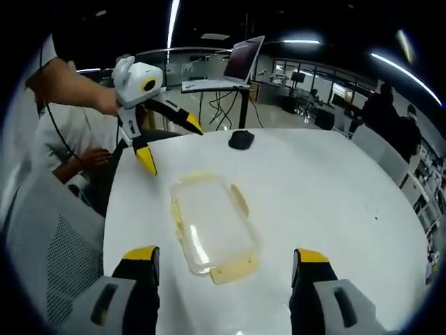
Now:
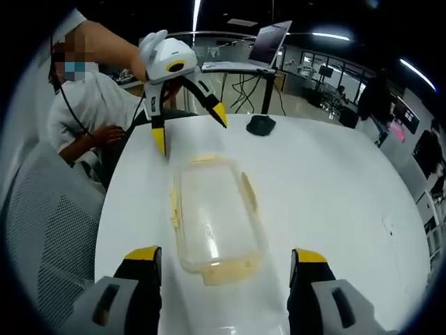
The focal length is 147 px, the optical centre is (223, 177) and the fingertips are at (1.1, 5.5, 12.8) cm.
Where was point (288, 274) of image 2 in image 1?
[289, 271]
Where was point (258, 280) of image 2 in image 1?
[260, 275]
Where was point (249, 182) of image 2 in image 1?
[239, 192]
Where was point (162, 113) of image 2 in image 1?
[142, 134]
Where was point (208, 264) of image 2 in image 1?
[213, 266]
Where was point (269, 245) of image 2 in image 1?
[265, 243]
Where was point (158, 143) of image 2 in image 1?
[146, 164]
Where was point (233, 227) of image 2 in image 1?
[230, 232]
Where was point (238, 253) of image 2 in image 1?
[238, 252]
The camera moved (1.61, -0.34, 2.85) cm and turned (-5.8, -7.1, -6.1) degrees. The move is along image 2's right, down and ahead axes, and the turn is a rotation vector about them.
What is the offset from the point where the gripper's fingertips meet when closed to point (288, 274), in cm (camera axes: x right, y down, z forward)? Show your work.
Match in image 1: (289, 271)
Lens distortion: too large to triangulate
Depth by eye ≈ 14.3 cm
Right of the camera ≈ 8.1 cm
Down from the camera ≈ 12.3 cm
From the fingertips = (right, down, depth) − fingertips = (8.1, 12.3, 14.3) − (1.1, 5.5, 12.8) = (7.0, 6.8, 1.5) cm
If I closed now, would that point be between the fingertips? no
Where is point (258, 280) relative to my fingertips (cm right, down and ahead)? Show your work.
Match in image 1: (260, 275)
Lens distortion: too large to triangulate
Depth by eye ≈ 14.0 cm
Right of the camera ≈ 4.2 cm
Down from the camera ≈ 12.3 cm
From the fingertips = (right, down, depth) − fingertips = (4.2, 12.3, 14.0) − (1.1, 5.5, 12.8) = (3.1, 6.8, 1.2) cm
If I closed now, would that point be between the fingertips? no
